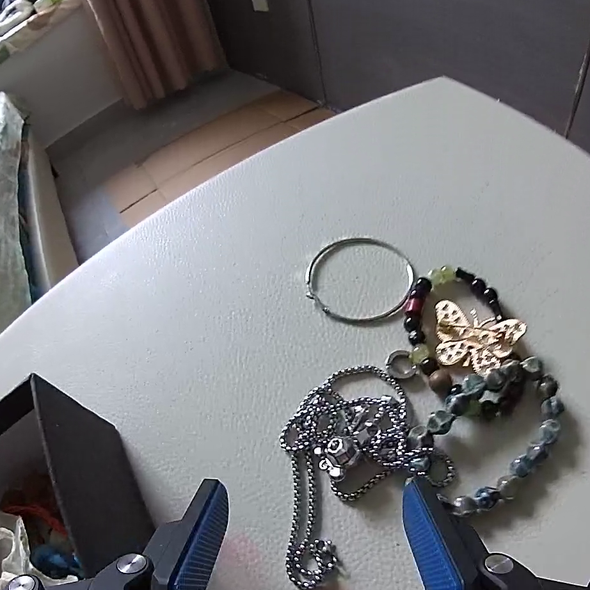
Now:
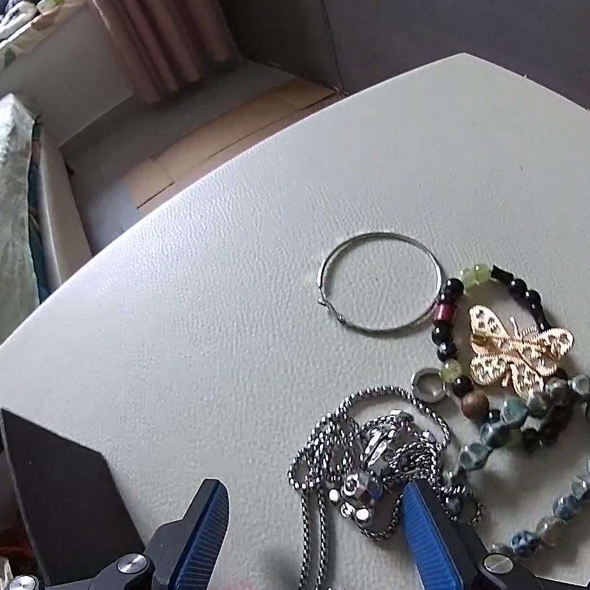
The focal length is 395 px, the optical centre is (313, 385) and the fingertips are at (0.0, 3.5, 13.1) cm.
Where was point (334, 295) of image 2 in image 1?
[320, 290]
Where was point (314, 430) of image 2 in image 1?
[303, 402]
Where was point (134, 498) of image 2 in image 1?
[140, 465]
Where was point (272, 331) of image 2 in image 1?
[265, 320]
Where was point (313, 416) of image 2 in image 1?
[301, 390]
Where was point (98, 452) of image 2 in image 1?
[109, 422]
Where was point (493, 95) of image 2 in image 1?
[468, 118]
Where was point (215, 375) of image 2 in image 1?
[213, 357]
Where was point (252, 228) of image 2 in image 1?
[247, 232]
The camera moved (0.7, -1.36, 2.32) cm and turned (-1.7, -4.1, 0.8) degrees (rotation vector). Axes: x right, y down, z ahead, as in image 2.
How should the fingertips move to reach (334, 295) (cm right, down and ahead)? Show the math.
Match in image 1: (320, 290)
Lens distortion: small
Corrected for the turn = (320, 290) rotated by (1.7, 4.1, -0.8) degrees = (347, 277)
Shift in y = 277 − 295 = -18 px
Pixels from centre = 277 − 385 = -108 px
Depth = (focal length × move down − pixels from centre × move ahead) ÷ shift = (395 × (-1.36) − (-108) × 2.32) ÷ (-18) = (-537.2 − (-250.56)) ÷ (-18) = -286.64 ÷ (-18) = 15.9 cm
Right of the camera = (x − centre x) × depth ÷ focal length = (334 − 313) × 15.9 ÷ 395 = 0.8 cm
Down from the camera = (y − centre y) × depth ÷ focal length = (295 − 385) × 15.9 ÷ 395 = -3.6 cm
From the fingertips = (right, down, depth) − fingertips = (0.8, -3.6, 15.9) − (0.0, 3.5, 13.1) = (0.8, -7.1, 2.8) cm
Would closing now pinch that exact spot? no
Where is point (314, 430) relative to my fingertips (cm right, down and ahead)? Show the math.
Match in image 1: (303, 402)
Lens distortion: small
Corrected for the turn = (303, 402) rotated by (1.7, 4.1, -0.8) degrees = (331, 390)
Shift in y = 390 − 430 = -40 px
Pixels from centre = 390 − 385 = 5 px
Depth = (focal length × move down − pixels from centre × move ahead) ÷ shift = (395 × (-1.36) − 5 × 2.32) ÷ (-40) = (-537.2 − 11.6) ÷ (-40) = -548.8 ÷ (-40) = 13.7 cm
Right of the camera = (x − centre x) × depth ÷ focal length = (314 − 313) × 13.7 ÷ 395 = 0.0 cm
Down from the camera = (y − centre y) × depth ÷ focal length = (430 − 385) × 13.7 ÷ 395 = 1.6 cm
From the fingertips = (right, down, depth) − fingertips = (0.0, 1.6, 13.7) − (0.0, 3.5, 13.1) = (0.0, -1.9, 0.6) cm
Would closing now pinch that exact spot? maybe
